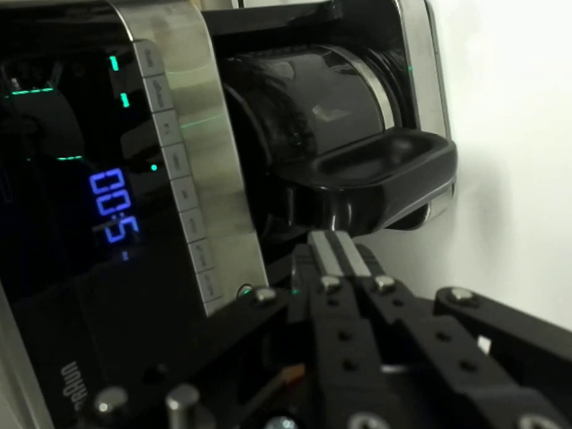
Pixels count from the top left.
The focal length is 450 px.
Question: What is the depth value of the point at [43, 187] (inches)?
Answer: about 6.9 inches

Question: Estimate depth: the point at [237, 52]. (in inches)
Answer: about 13.3 inches

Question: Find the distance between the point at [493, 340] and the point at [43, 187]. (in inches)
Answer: about 6.5 inches

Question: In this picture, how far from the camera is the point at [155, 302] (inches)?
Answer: about 8.2 inches

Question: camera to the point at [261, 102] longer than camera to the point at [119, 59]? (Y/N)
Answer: Y

